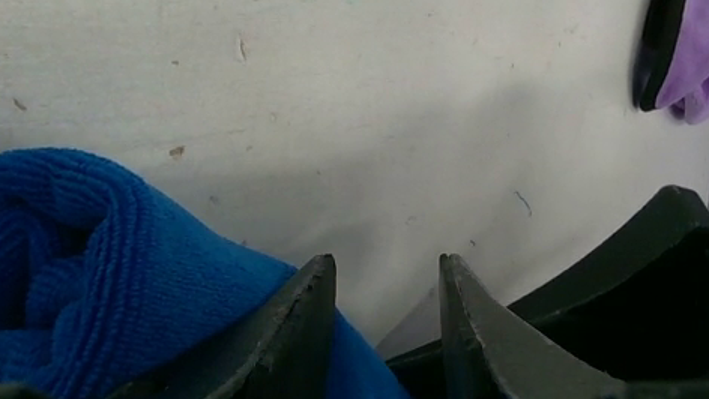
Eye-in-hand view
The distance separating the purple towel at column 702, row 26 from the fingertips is 30.6cm.
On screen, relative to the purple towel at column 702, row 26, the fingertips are lower.
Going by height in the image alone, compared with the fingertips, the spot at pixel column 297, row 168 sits higher.
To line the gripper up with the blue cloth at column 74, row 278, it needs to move 4.9cm left.
